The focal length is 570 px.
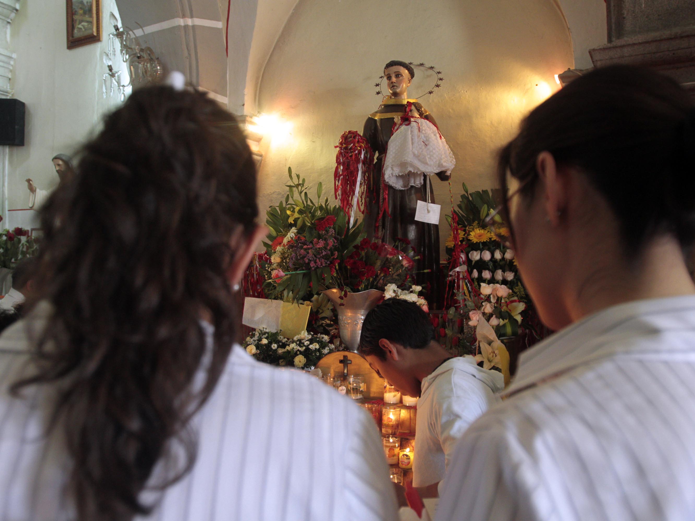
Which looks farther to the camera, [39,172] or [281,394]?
[39,172]

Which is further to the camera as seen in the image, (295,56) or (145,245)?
(295,56)

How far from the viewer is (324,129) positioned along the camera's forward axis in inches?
217

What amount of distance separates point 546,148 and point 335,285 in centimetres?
264

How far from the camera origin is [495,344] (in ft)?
8.30

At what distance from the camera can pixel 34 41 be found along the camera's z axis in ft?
25.2

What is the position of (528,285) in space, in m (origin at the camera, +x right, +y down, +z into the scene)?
(0.25, 0.03, 0.79)

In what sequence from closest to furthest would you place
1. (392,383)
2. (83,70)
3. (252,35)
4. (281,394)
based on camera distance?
(281,394), (392,383), (252,35), (83,70)

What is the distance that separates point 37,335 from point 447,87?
190 inches

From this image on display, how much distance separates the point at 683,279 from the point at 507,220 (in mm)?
232

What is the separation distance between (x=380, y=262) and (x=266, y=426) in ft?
8.98

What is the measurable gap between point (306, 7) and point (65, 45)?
3.78 m

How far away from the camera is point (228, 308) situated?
562 mm

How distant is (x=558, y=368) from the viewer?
62 centimetres

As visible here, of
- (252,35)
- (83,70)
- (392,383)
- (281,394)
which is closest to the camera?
(281,394)

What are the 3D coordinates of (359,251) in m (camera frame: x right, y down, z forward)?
(0.07, -0.06, 3.38)

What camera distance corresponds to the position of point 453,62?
16.2ft

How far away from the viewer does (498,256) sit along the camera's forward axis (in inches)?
126

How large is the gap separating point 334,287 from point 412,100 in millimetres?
1752

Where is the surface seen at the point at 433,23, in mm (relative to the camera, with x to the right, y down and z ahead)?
(768, -2109, 5030)

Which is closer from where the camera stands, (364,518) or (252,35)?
(364,518)

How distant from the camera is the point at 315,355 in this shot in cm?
284

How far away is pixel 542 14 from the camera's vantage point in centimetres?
455
